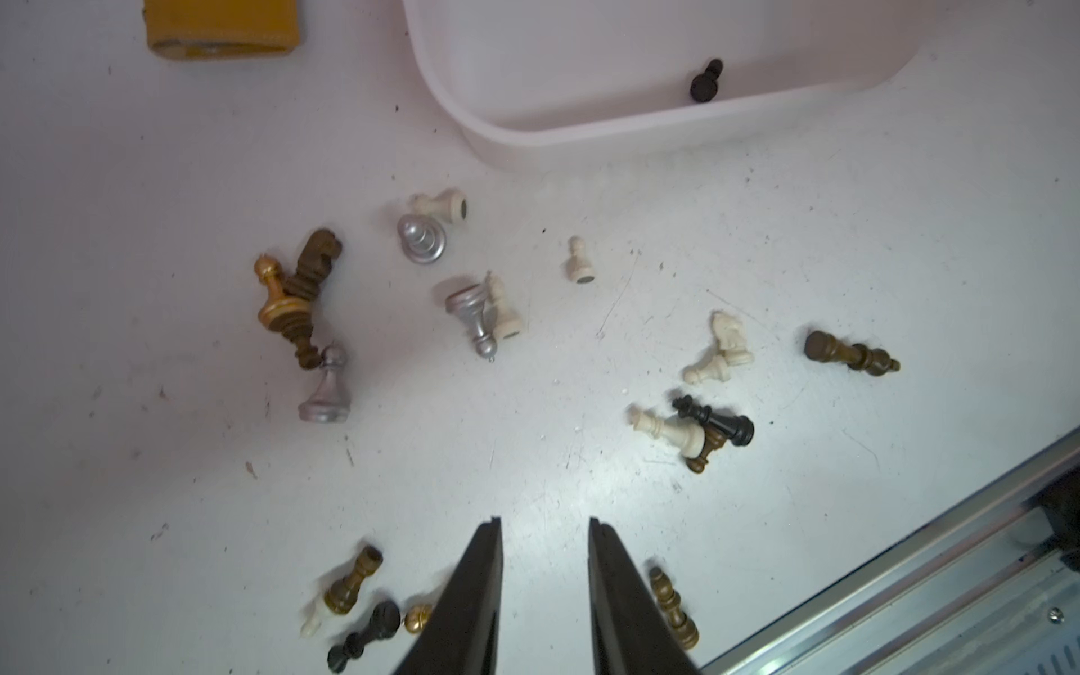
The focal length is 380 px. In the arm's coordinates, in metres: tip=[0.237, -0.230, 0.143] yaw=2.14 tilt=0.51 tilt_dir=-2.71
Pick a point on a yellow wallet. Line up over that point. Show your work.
Yellow wallet: at (193, 29)
Going straight down, the gripper lands at: (526, 429)
Offset right in the image ≈ -0.177 m
Offset up in the image ≈ 0.206 m
Image right, in the arm's axes = (cos(yaw), sin(yaw)) = (cos(2.14), sin(2.14)) = (-0.539, 0.842)
Image up, in the arm's axes = (-sin(yaw), cos(yaw)) = (-0.842, -0.539)
Move = offset right * image right + offset up * image up = -0.177 * (-0.539, 0.842) + 0.206 * (-0.842, -0.539) = (-0.078, -0.260) m
Target = tip + move = (0.237, -0.230) + (-0.078, -0.260) = (0.159, -0.490) m
Distance to move = sqrt((-0.078)^2 + (-0.260)^2) = 0.271 m
Lined up before moving (within 0.02 m)? 0.271 >= 0.02, so no
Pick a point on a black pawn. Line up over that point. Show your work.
Black pawn: at (703, 88)
Going straight down, the gripper lands at: (526, 429)
Offset right in the image ≈ 0.108 m
Offset up in the image ≈ 0.193 m
Image right, in the arm's axes = (cos(yaw), sin(yaw)) = (cos(2.14), sin(2.14)) = (-0.539, 0.842)
Image up, in the arm's axes = (-sin(yaw), cos(yaw)) = (-0.842, -0.539)
Move = offset right * image right + offset up * image up = 0.108 * (-0.539, 0.842) + 0.193 * (-0.842, -0.539) = (-0.221, -0.013) m
Target = tip + move = (0.237, -0.230) + (-0.221, -0.013) = (0.016, -0.243) m
Distance to move = sqrt((-0.221)^2 + (-0.013)^2) = 0.221 m
Lined up before moving (within 0.02 m)? 0.221 >= 0.02, so no
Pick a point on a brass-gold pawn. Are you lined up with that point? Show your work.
Brass-gold pawn: at (669, 596)
Going straight down, the gripper lands at: (526, 429)
Offset right in the image ≈ 0.085 m
Offset up in the image ≈ -0.094 m
Image right, in the arm's axes = (cos(yaw), sin(yaw)) = (cos(2.14), sin(2.14)) = (-0.539, 0.842)
Image up, in the arm's axes = (-sin(yaw), cos(yaw)) = (-0.842, -0.539)
Move = offset right * image right + offset up * image up = 0.085 * (-0.539, 0.842) + (-0.094) * (-0.842, -0.539) = (0.033, 0.122) m
Target = tip + move = (0.237, -0.230) + (0.033, 0.122) = (0.270, -0.108) m
Distance to move = sqrt(0.033^2 + 0.122^2) = 0.126 m
Lined up (within 0.02 m)? 0.126 >= 0.02, so no
